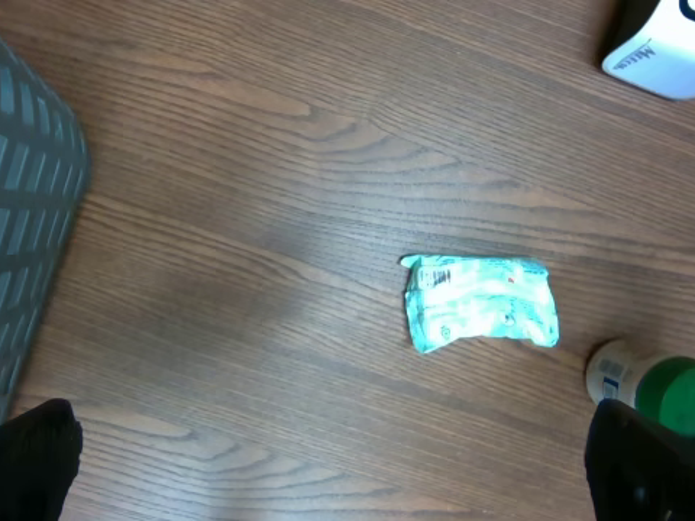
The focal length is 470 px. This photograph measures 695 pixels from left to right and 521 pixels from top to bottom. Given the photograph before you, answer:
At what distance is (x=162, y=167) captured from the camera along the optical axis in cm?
36.6

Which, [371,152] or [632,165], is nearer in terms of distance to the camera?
[371,152]

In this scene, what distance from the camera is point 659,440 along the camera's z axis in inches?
3.03

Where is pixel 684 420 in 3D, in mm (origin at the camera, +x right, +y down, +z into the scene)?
(237, 113, 349)

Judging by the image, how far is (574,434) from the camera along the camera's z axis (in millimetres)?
432

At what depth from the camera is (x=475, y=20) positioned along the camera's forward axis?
0.398m

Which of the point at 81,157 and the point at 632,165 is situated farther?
the point at 632,165

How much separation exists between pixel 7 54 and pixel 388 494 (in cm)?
41.3

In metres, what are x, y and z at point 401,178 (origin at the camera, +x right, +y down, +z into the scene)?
(0.044, -0.068, 0.396)

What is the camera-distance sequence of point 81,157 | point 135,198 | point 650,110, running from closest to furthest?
point 81,157 → point 135,198 → point 650,110

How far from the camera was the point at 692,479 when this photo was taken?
2.74 inches

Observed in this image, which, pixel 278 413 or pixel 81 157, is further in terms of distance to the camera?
pixel 278 413

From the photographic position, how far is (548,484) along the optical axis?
432 millimetres

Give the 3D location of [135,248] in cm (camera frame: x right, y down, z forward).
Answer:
(-17.2, -1.0, 36.7)

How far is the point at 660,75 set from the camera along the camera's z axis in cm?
39.6

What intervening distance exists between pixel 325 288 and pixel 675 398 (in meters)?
0.264

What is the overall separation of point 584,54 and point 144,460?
0.505 metres

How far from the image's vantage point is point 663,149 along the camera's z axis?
16.89 inches

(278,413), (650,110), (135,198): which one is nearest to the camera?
(135,198)

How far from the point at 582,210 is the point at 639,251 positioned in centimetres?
6.4

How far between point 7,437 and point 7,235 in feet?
0.684

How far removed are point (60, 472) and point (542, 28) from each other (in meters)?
0.453

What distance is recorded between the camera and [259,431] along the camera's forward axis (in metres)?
0.391
